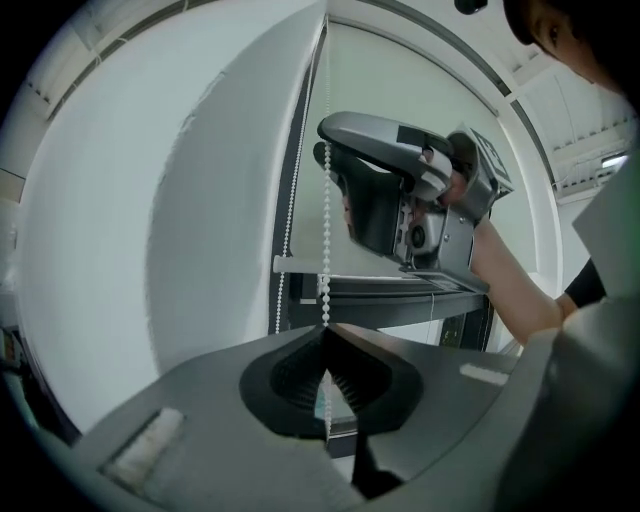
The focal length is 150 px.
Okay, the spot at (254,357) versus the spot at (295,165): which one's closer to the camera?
The spot at (254,357)
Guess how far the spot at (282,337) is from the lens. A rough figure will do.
About 6 centimeters
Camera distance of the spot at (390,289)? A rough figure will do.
About 34 centimeters
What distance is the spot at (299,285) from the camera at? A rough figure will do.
About 30 centimeters
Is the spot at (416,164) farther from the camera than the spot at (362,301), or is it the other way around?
The spot at (362,301)
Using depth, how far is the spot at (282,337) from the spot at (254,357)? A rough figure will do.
About 2 centimeters
